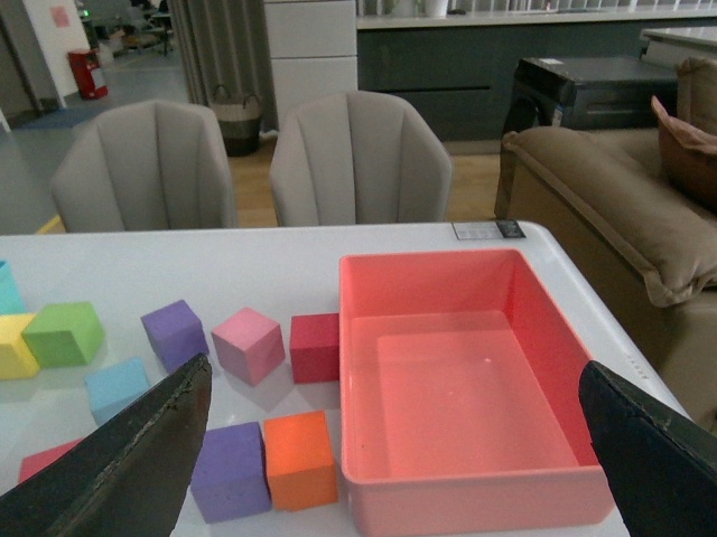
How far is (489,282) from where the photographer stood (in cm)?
62.9

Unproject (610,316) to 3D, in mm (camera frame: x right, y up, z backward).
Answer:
(374, -63, -660)

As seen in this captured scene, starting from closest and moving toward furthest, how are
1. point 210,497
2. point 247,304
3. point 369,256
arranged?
point 210,497
point 369,256
point 247,304

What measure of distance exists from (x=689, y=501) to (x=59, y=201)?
1336 mm

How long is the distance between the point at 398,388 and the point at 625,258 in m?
0.800

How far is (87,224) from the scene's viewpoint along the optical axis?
115.5 centimetres

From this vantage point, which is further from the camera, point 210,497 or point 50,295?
point 50,295

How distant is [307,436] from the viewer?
412 millimetres

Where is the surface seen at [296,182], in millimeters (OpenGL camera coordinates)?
(-145, 211, -1033)

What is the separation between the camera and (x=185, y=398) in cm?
8.5

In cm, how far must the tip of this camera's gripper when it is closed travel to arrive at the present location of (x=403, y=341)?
51.6

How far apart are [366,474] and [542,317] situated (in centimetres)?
27.4

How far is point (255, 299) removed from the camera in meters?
0.708

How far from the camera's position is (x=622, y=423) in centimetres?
8.5

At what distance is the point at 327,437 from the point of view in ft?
1.348

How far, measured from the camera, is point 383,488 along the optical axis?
34.5cm

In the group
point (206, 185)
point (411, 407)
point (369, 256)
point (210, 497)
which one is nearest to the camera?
point (210, 497)

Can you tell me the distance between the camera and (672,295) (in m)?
0.902

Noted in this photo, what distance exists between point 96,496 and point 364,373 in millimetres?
511

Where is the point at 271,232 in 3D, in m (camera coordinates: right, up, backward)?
(-0.181, 0.087, -0.926)

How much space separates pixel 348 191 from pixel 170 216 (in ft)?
1.661

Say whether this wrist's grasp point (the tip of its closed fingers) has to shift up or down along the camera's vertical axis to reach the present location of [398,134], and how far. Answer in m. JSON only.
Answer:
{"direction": "up", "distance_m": 0.360}

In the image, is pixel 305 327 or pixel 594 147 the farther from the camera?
pixel 594 147

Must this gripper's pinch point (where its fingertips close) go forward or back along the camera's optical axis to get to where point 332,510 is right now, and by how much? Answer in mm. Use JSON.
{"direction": "forward", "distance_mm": 317}

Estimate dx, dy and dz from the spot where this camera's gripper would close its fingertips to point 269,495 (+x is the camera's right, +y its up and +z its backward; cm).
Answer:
(-9.0, -18.1, -30.8)

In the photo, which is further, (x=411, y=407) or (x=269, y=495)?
(x=411, y=407)

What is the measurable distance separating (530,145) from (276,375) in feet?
4.430
